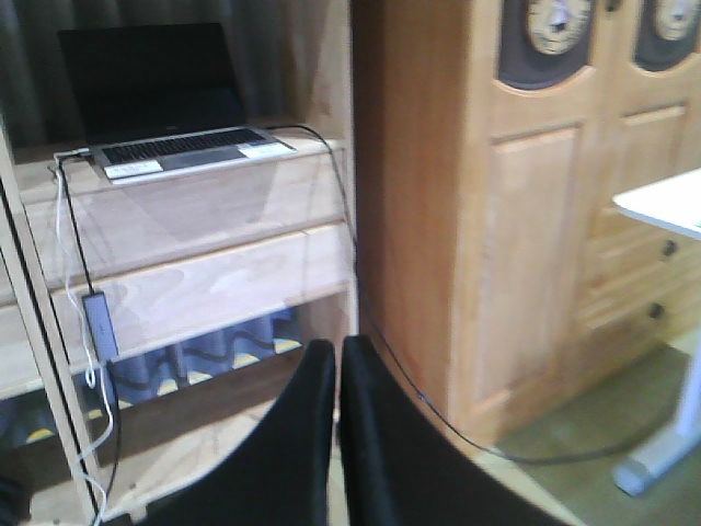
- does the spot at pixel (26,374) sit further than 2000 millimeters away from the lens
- no
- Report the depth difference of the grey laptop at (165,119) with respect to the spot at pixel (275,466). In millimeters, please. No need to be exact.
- The gap is 918 millimeters.
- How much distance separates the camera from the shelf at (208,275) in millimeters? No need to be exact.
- Depth: 923 millimeters.
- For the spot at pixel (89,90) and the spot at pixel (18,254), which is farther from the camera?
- That's the spot at pixel (89,90).
